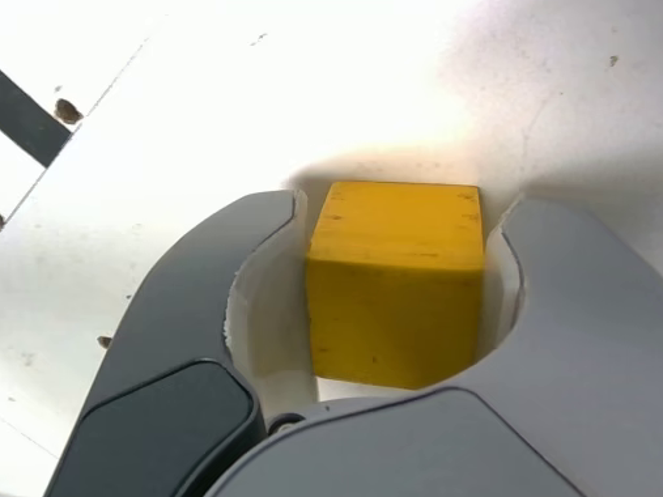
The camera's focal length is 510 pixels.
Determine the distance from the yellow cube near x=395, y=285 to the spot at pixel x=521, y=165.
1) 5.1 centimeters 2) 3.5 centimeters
1
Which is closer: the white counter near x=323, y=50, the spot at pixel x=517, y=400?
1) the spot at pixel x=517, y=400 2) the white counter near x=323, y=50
1
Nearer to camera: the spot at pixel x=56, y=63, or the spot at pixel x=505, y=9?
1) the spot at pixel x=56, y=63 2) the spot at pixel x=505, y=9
2
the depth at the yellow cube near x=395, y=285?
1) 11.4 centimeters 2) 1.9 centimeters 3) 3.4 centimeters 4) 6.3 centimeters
1
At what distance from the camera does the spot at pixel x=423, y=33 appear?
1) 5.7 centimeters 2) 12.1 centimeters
2
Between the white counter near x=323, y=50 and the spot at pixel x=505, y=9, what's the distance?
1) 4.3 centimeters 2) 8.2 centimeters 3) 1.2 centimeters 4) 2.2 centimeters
1
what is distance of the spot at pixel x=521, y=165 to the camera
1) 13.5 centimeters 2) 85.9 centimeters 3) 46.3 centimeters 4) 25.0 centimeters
1
